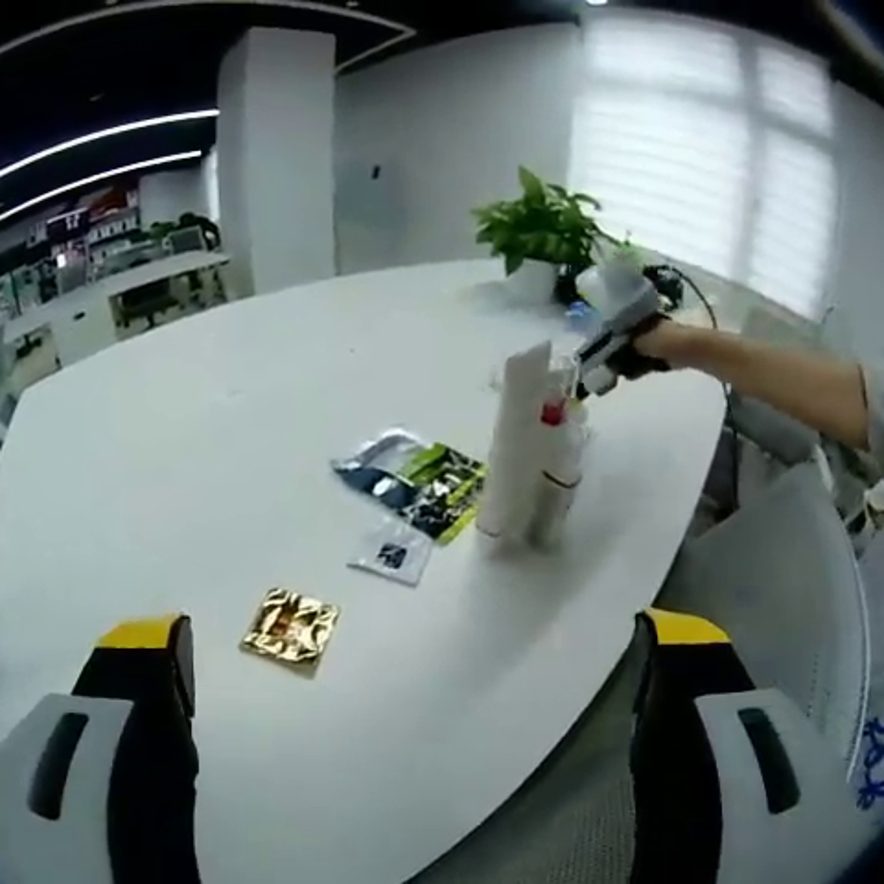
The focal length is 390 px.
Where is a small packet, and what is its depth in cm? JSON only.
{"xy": [393, 551], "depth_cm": 33.4}
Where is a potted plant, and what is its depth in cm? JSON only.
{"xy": [544, 234], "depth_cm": 80.5}
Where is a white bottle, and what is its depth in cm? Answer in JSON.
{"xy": [560, 474], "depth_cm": 28.3}
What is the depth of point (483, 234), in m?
0.963
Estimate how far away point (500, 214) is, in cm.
90.9
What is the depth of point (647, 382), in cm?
62.1
